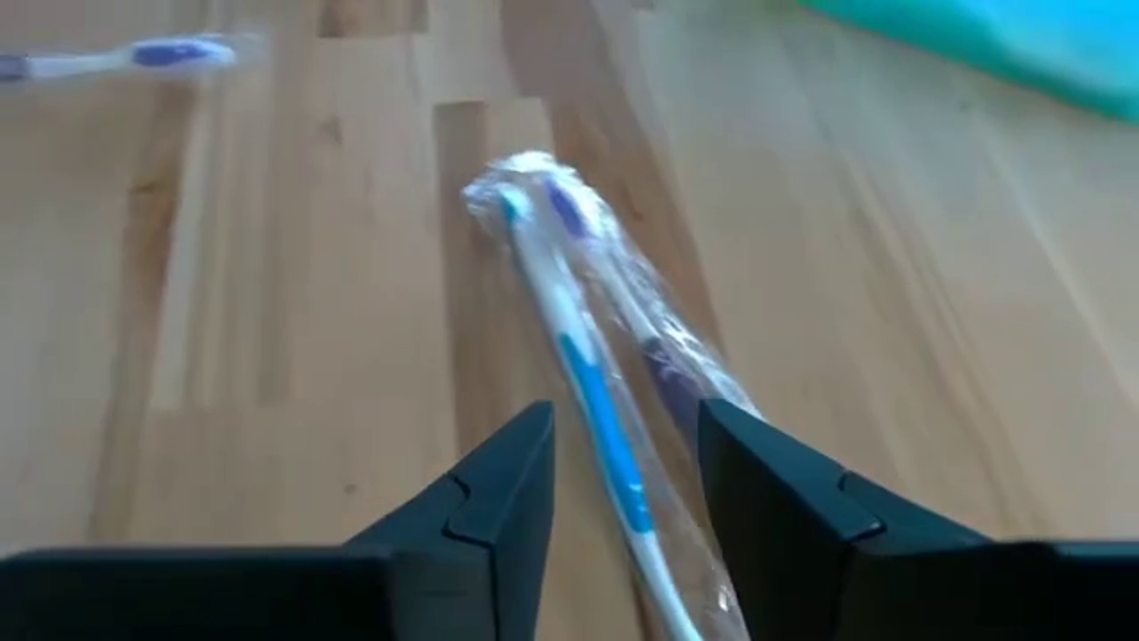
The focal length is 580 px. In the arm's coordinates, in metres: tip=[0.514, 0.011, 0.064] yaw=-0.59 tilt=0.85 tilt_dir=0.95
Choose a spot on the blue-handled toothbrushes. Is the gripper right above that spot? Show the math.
Blue-handled toothbrushes: pixel (597, 437)
Spot straight below the gripper: (613, 487)
Gap right in the image ≈ -0.004 m
Gap up in the image ≈ 0.014 m
Image right, in the arm's axes = (cos(yaw), sin(yaw)) = (cos(-0.59), sin(-0.59)) = (0.831, -0.556)
Image up, in the arm's axes = (-sin(yaw), cos(yaw)) = (0.556, 0.831)
Move = gap right × image right + gap up × image up = -0.004 × (0.831, -0.556) + 0.014 × (0.556, 0.831) = (0.004, 0.014) m
Goal = tip + move = (0.514, 0.011) + (0.004, 0.014) = (0.518, 0.025) m
Length of the move = √(0.004² + 0.014²) = 0.015 m
Lined up (within 0.02 m)? 0.015 < 0.02, so yes
